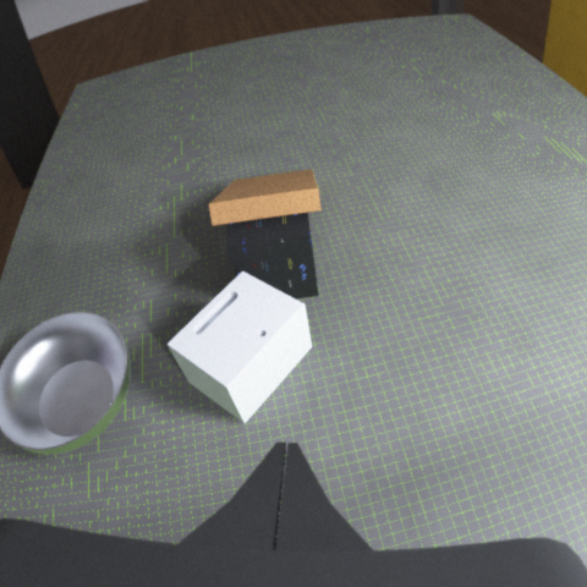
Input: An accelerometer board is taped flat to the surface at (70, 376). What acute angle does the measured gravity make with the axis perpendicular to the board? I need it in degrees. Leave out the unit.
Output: 0
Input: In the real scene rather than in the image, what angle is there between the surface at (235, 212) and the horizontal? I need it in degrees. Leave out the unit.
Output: 61
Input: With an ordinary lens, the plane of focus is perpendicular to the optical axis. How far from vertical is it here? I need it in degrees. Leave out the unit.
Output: 49
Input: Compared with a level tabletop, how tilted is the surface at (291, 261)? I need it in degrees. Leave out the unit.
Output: 90
